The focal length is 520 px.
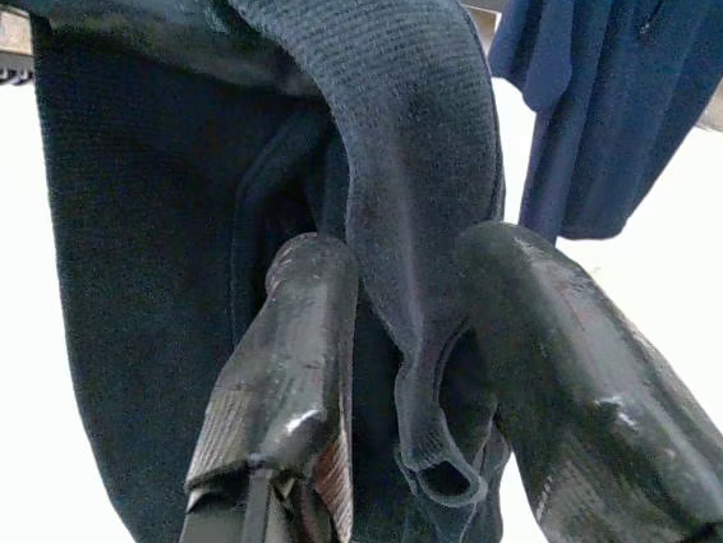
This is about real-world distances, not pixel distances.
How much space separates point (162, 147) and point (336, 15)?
0.191 feet

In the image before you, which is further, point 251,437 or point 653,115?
point 653,115

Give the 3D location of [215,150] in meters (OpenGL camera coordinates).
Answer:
(-0.037, 0.030, -0.129)

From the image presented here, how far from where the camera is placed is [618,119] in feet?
2.300

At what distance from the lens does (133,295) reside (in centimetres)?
13.2

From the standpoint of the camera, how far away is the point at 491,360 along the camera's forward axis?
8.4 cm

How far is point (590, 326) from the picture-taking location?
6.3cm

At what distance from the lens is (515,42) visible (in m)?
0.611

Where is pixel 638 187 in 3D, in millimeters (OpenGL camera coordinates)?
(416, 127, -785)

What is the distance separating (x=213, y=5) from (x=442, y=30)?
0.041 m

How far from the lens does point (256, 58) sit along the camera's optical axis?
9.9 centimetres

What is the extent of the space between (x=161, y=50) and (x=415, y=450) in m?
0.116

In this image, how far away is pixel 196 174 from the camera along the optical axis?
0.131 metres

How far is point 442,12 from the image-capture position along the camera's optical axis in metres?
0.095

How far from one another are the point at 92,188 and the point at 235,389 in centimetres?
8.0

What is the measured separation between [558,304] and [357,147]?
4.6 centimetres

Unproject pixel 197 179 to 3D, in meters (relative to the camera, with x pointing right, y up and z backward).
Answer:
(-0.042, 0.024, -0.132)

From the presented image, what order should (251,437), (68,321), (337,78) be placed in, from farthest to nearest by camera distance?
(68,321) → (337,78) → (251,437)

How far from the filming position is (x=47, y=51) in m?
0.099

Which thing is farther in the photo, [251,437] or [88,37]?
[88,37]

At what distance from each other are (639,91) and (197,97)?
0.720 metres

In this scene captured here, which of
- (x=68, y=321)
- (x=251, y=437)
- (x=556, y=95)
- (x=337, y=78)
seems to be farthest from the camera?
(x=556, y=95)
